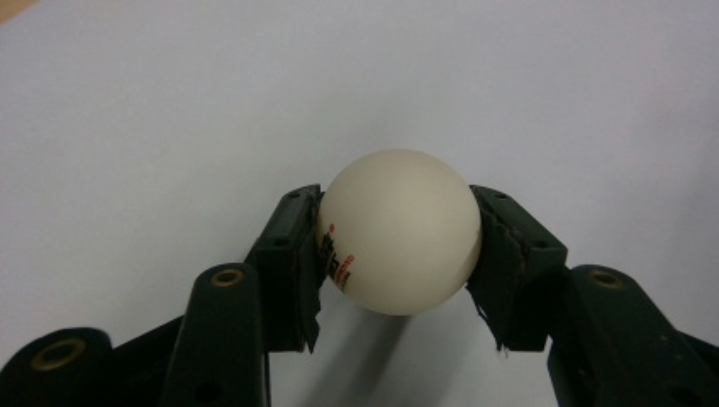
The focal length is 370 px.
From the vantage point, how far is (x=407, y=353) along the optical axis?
122mm

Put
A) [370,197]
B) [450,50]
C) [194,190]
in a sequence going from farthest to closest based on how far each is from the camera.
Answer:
[450,50]
[194,190]
[370,197]

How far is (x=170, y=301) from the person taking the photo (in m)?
0.128

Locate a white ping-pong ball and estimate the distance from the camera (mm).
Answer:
(399, 231), 65 mm

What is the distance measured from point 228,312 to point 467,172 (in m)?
0.120

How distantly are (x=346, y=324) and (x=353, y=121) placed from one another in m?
0.086

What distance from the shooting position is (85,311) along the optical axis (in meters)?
0.126

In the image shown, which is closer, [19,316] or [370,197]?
[370,197]

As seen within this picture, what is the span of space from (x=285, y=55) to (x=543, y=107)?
0.124 meters

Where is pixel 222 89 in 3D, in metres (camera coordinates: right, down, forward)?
(-0.063, -0.053, 0.170)

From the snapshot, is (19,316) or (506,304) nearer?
(506,304)

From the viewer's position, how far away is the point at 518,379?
0.393ft

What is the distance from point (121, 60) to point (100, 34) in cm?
2.3

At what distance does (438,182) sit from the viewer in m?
0.070

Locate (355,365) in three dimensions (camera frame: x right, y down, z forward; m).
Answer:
(-0.001, 0.053, 0.121)

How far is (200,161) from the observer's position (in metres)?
0.153

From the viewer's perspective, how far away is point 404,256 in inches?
2.58

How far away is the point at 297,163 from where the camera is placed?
153 mm
